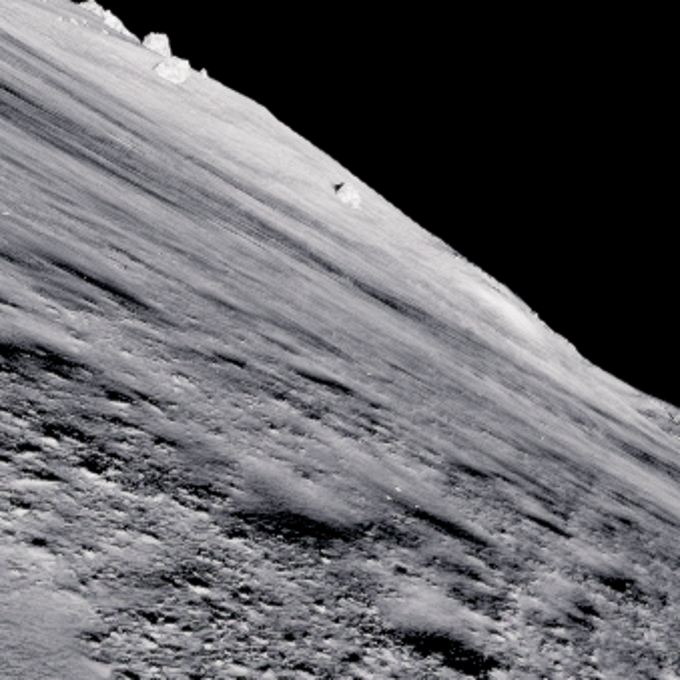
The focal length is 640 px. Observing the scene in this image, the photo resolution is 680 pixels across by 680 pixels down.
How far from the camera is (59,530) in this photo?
2.78 m

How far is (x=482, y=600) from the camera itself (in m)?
4.05

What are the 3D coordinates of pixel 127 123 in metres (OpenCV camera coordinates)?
(-12.93, -13.22, 47.20)

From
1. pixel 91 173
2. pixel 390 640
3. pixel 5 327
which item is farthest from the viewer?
pixel 91 173

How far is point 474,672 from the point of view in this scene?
123 inches

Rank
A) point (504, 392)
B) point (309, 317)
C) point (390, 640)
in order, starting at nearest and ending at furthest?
point (390, 640) < point (309, 317) < point (504, 392)

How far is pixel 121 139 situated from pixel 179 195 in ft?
42.2

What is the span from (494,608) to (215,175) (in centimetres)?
4673

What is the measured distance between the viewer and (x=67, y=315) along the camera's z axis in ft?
18.0

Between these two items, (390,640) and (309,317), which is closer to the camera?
(390,640)

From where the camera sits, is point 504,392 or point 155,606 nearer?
point 155,606

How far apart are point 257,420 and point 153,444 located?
1431 millimetres

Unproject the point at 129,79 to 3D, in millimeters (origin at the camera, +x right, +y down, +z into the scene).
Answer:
(-20671, -25927, 77189)

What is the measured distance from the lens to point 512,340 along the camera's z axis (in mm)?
69966

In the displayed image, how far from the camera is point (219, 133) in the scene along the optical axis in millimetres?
78137

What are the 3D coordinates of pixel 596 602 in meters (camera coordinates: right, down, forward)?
(2.29, 2.34, 5.15)

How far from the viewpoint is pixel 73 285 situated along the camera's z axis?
252 inches

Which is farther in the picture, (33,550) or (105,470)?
(105,470)

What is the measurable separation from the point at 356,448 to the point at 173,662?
3.77 metres

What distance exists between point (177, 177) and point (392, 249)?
159 ft

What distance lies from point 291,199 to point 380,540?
219ft

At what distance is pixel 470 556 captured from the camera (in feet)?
15.5

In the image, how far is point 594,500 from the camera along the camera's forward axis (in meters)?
10.0
